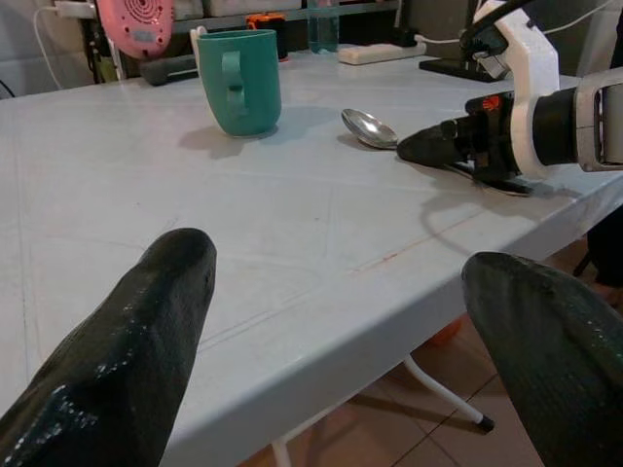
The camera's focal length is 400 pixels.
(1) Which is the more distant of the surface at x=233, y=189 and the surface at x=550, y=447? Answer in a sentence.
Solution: The surface at x=233, y=189 sits farther back.
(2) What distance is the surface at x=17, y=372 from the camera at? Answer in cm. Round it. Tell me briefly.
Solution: 17 cm from the camera.
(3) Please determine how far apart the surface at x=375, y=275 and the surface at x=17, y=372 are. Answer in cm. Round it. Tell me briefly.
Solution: Estimated: 17 cm.
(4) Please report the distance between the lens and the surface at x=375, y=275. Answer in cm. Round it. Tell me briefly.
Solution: About 21 cm from the camera.
